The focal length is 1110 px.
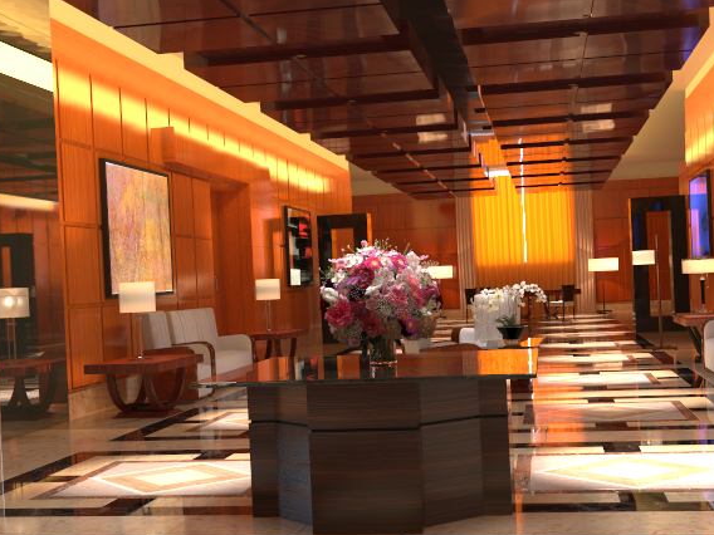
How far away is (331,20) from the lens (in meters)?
8.97

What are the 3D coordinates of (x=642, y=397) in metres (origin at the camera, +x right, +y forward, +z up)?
(2.62, 10.21, -1.19)

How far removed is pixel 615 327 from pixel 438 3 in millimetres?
12364

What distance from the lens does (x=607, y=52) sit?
425 inches

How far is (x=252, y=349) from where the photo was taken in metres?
14.1

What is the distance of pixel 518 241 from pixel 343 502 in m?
27.7

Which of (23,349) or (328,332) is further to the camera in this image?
(328,332)

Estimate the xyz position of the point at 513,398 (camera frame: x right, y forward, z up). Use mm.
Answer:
(1488, 10581, -1250)

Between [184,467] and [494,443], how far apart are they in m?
2.66

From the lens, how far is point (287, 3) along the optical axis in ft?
27.4

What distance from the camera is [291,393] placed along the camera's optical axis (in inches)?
217

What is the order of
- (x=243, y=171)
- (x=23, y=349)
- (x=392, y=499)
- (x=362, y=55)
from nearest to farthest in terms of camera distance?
(x=392, y=499), (x=23, y=349), (x=362, y=55), (x=243, y=171)

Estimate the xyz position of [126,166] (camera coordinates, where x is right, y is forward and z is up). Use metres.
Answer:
(-2.51, 12.12, 1.10)

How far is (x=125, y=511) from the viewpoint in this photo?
5.96m

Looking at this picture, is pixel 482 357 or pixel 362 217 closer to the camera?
pixel 482 357

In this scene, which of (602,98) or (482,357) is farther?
(602,98)

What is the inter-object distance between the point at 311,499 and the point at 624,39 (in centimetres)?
639

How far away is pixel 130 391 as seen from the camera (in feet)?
39.9

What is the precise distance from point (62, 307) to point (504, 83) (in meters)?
5.67

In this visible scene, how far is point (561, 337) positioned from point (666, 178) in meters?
13.1

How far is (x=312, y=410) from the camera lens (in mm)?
5215

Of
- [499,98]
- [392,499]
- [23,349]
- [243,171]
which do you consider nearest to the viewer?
[392,499]

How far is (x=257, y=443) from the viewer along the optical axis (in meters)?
5.67
